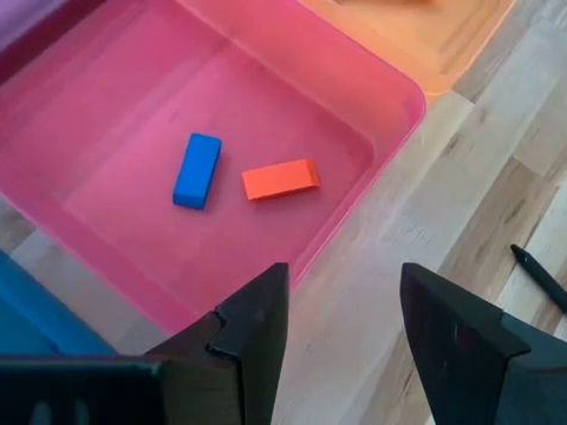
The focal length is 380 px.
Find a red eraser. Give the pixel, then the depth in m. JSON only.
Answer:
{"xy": [280, 180], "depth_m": 0.257}

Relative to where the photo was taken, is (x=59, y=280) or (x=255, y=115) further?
(x=255, y=115)

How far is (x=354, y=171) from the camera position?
0.270 meters

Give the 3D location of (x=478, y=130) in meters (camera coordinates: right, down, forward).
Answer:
(0.151, -0.064, 0.283)

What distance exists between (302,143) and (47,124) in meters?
0.175

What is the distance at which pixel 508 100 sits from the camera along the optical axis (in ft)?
0.957

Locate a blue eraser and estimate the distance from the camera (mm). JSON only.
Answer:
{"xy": [197, 169], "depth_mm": 257}

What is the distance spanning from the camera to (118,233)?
25.5cm

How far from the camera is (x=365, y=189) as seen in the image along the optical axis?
25.8cm

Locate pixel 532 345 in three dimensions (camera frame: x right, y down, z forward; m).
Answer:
(0.041, 0.022, 0.059)

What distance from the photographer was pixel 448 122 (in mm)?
284

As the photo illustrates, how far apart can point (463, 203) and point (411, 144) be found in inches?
2.26

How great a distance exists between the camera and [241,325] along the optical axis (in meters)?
0.069

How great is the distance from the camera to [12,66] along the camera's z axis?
27.9 centimetres

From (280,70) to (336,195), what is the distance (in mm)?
105

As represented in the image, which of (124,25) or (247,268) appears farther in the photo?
(124,25)

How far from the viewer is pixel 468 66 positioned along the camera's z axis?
299 mm

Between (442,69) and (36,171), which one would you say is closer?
(36,171)

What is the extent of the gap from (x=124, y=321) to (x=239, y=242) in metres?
0.083
